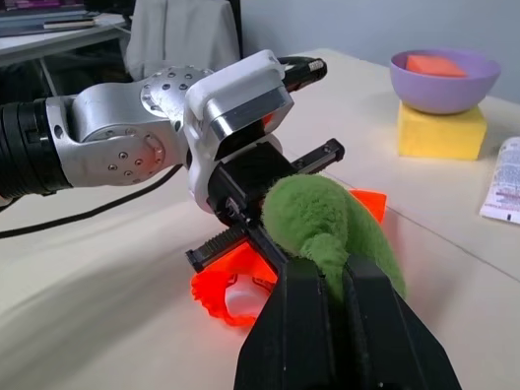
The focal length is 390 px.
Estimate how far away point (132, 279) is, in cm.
33.8
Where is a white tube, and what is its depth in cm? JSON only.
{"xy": [511, 201], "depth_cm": 40.3}
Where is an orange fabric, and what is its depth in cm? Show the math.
Location: (428, 65)
Edge pixels: (407, 62), (460, 68)
Span in pixels = sqrt((460 - 407)^2 + (68 - 62)^2) = 53 px
Physical span: about 6.7 cm
Depth = focal length * physical span / span in pixels = 390 * 6.7 / 53 = 49.3 cm
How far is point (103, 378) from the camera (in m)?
0.266
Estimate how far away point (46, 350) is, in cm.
28.4
